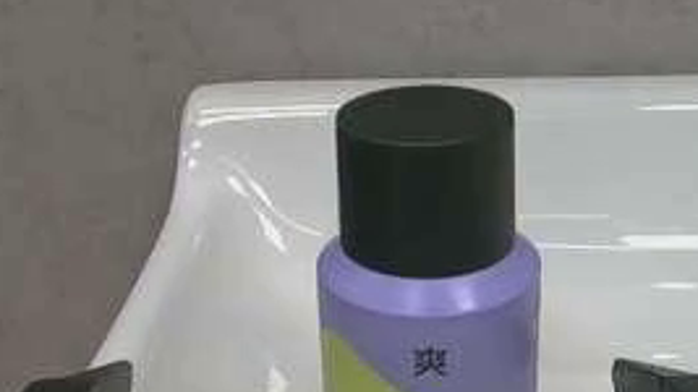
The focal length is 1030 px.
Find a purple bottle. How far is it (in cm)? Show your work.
Location: (430, 275)
Edge pixels: (320, 277), (539, 277)
Size in pixels = 539 - 320 = 219 px
Actual size: about 4.2 cm
Depth = focal length * actual size / size in pixels = 1030 * 4.2 / 219 = 19.8 cm
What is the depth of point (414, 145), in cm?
18.1
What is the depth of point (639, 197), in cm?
34.8
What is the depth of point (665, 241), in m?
0.34
